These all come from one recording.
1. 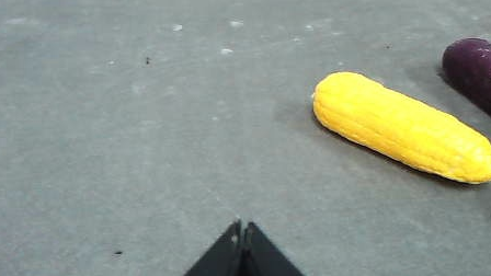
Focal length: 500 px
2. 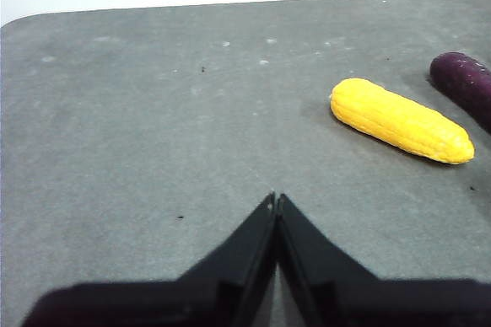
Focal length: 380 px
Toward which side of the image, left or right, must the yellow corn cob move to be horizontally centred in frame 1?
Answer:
Left.
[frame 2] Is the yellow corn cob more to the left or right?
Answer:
Right.
